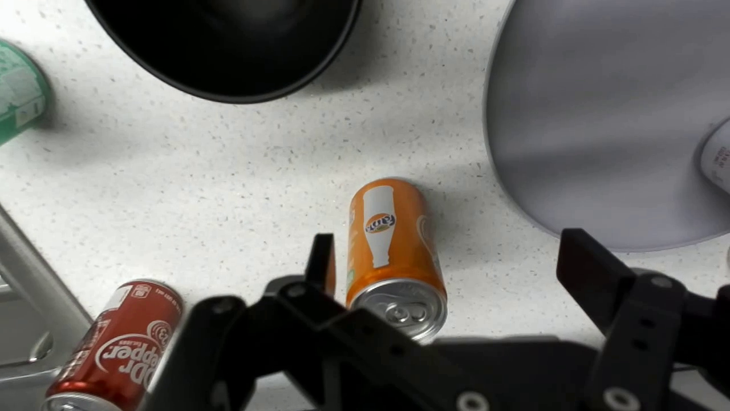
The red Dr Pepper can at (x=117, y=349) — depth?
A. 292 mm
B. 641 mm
A. 292 mm
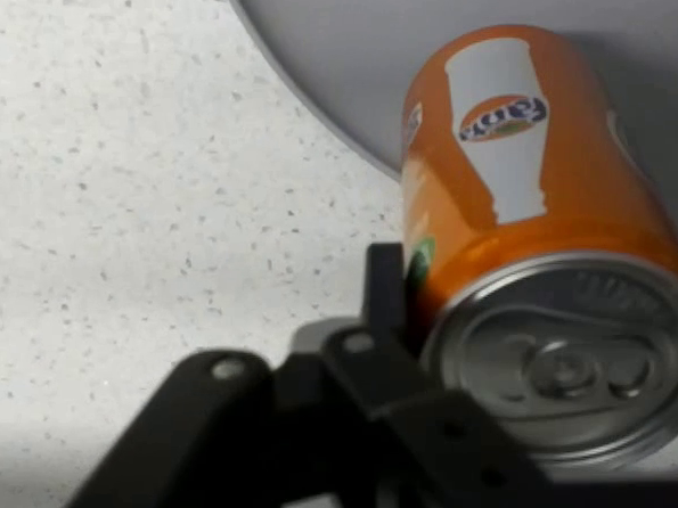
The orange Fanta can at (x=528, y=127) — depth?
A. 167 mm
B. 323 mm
A. 167 mm
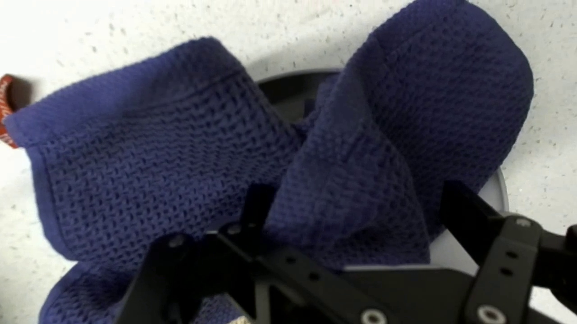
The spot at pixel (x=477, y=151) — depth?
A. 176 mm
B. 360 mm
A. 176 mm
